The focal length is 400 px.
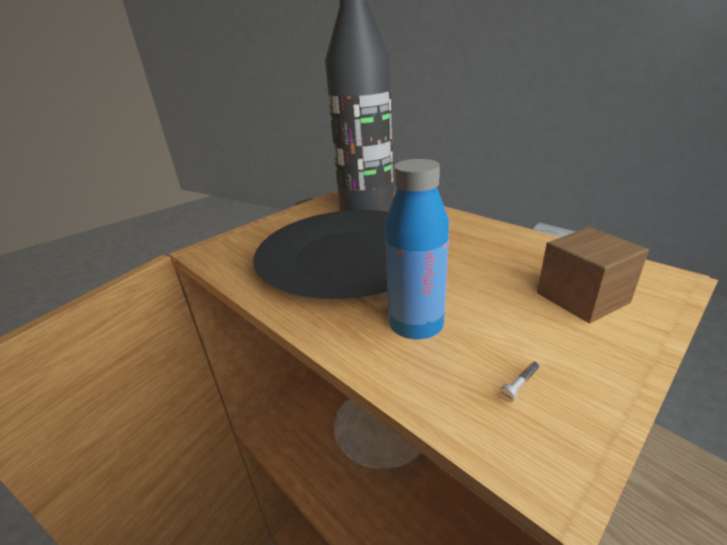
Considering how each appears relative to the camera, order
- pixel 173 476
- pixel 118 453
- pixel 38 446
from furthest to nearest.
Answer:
pixel 173 476
pixel 118 453
pixel 38 446

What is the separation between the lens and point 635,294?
350mm

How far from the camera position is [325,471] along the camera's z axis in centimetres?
56.7

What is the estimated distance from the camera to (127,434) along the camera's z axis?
47.4cm

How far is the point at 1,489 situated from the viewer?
6.017ft

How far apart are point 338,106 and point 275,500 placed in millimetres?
707

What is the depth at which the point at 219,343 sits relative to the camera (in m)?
0.555

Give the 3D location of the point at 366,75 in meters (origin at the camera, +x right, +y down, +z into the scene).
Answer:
(0.004, -0.217, 0.442)

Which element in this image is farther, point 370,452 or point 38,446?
point 370,452

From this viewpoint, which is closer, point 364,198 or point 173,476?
point 364,198

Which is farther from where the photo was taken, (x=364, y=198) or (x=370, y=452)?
(x=370, y=452)

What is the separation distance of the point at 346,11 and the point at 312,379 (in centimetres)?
56.0

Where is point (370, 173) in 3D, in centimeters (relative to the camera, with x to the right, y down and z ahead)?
(0.8, -12.3, 49.7)

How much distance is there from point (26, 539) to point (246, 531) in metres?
1.599

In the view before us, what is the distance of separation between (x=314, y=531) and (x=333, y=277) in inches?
25.70

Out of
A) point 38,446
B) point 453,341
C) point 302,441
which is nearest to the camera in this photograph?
point 453,341

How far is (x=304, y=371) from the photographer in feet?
2.305

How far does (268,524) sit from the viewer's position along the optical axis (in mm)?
773

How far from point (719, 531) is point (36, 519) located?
1.101 meters

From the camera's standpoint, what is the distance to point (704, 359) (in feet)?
7.330

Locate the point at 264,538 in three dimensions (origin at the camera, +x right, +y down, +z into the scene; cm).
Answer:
(-19.3, 52.0, 78.5)

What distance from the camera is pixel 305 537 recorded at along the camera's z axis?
0.792 metres

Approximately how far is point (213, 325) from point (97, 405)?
0.502ft
